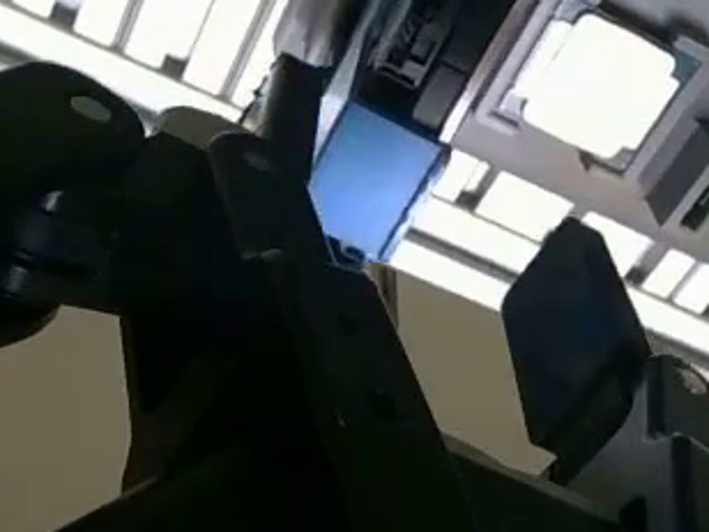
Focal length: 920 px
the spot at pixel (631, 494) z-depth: 100 mm.
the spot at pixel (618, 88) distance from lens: 298 mm.
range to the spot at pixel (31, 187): 92 mm.
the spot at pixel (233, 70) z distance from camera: 320 mm.
